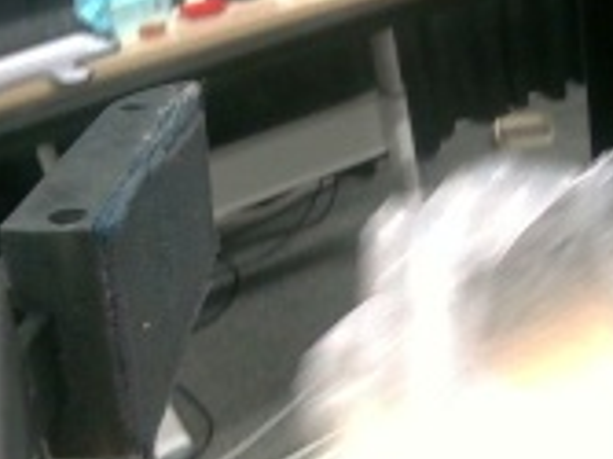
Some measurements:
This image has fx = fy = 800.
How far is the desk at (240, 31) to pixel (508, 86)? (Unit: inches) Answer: 58.6
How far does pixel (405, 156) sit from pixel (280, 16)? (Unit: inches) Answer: 28.6
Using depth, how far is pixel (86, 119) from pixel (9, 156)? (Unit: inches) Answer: 3.8
